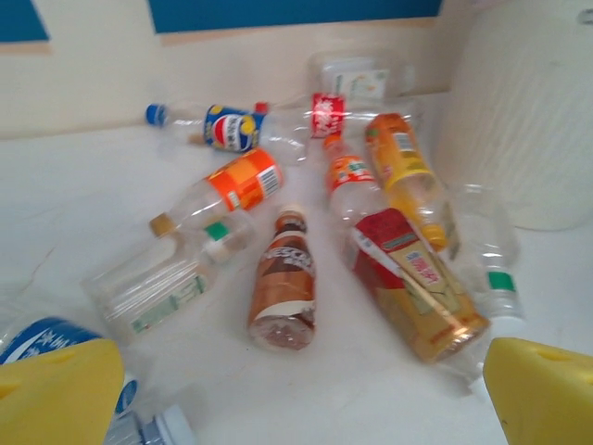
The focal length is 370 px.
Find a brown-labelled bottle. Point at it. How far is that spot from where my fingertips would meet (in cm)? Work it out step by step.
Where the fingertips would meet: pixel (303, 357), depth ≈ 9.4 cm
Brown-labelled bottle: pixel (283, 283), depth ≈ 30.6 cm
Ahead = object depth - fingertip depth = 30.6 - 9.4 = 21.2 cm
Right of the fingertips ≈ -1.3 cm
Down from the fingertips ≈ 1.6 cm
Straight-line distance = sqrt(ahead^2 + right^2 + down^2) = sqrt(21.2^2 + (-1.3)^2 + 1.6^2) = 21.3 cm
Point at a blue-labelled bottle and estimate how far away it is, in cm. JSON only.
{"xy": [37, 338], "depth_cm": 26.3}
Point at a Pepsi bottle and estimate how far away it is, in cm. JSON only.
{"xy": [227, 128], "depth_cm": 47.2}
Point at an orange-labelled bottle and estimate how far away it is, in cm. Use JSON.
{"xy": [241, 181], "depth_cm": 39.5}
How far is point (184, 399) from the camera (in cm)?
29.8
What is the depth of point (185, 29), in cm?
47.7
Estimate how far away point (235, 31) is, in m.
0.495
